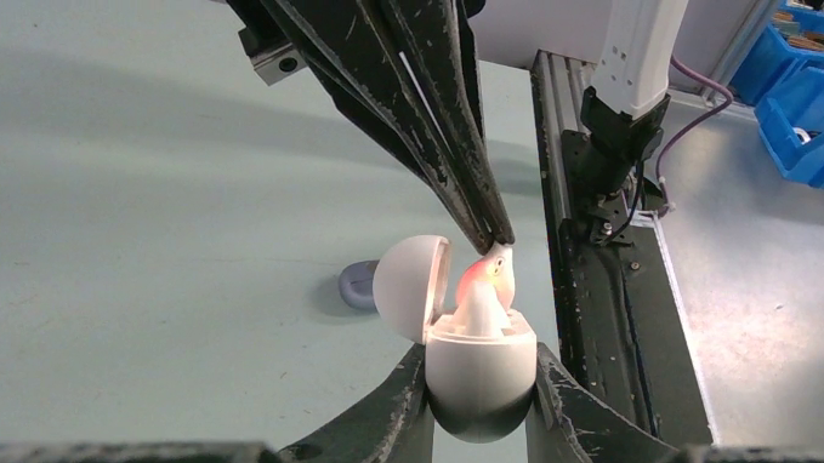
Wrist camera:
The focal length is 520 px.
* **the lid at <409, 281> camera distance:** 118 mm
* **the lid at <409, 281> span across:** 18 mm
